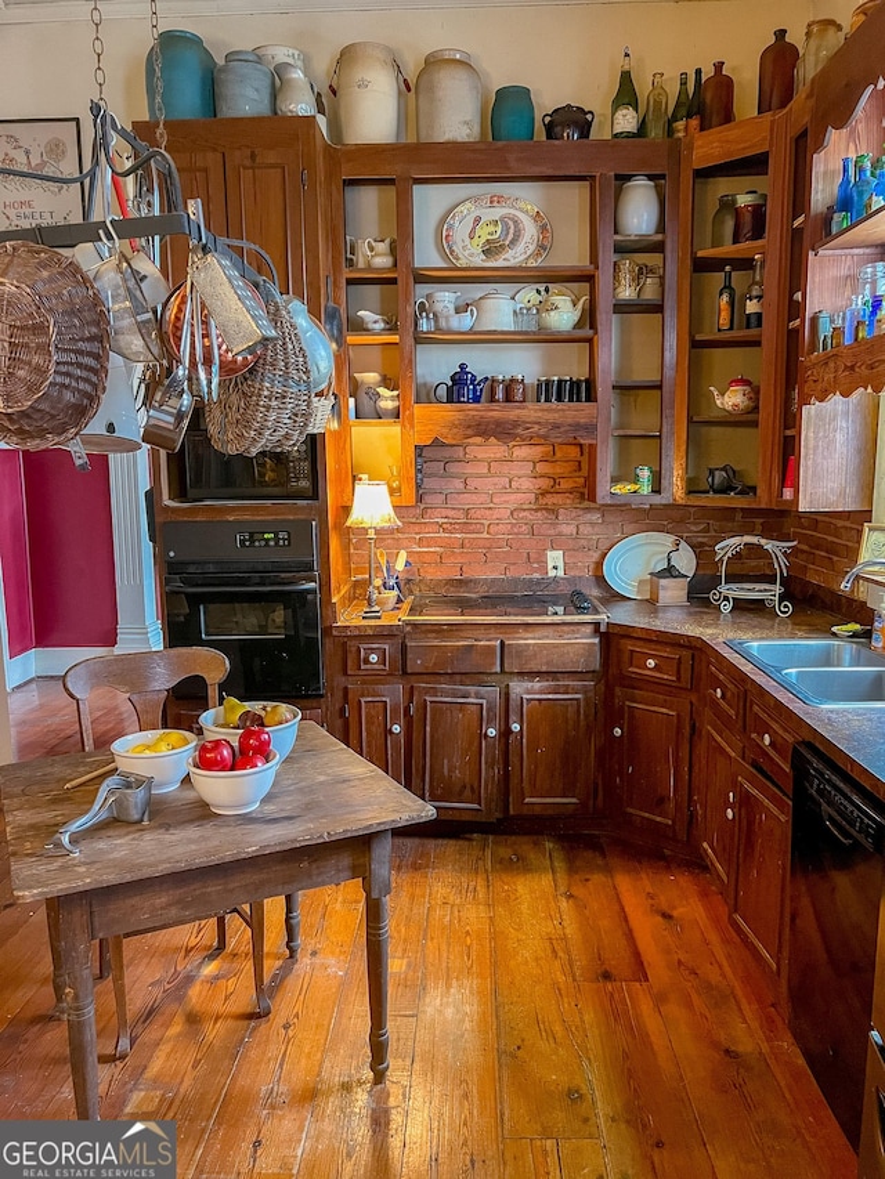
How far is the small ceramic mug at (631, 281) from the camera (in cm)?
343.4
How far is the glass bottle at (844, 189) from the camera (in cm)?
262.3
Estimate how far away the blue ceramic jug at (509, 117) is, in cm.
339.3
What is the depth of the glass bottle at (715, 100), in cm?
325.8
